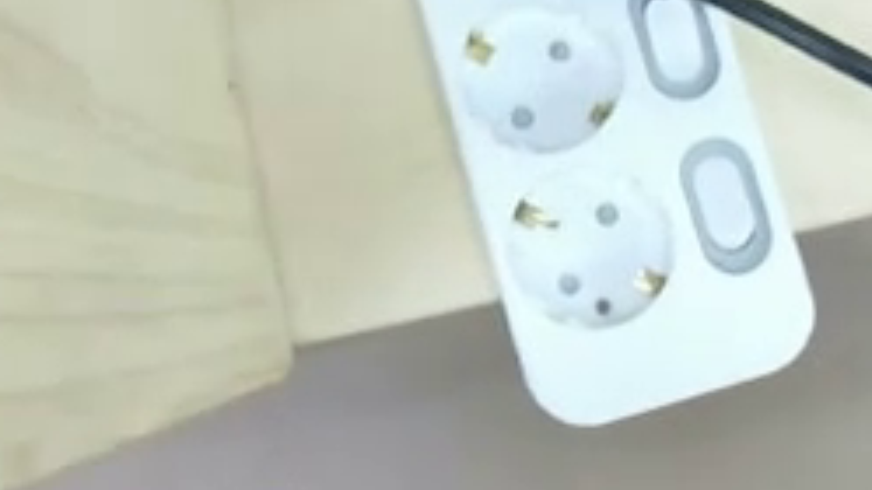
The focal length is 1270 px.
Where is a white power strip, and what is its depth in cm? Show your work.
Position in the image: (600, 110)
Edge pixels: (445, 92), (706, 13)
Apparent size = √((706 - 445)² + (92 - 13)²) = 273 px
Real size ≈ 6.4 cm
Distance = focal length × real size / apparent size = 1270 × 6.4 / 273 = 29.8 cm
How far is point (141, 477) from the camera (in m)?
0.369
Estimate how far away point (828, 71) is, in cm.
33.9
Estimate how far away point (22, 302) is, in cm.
15.4
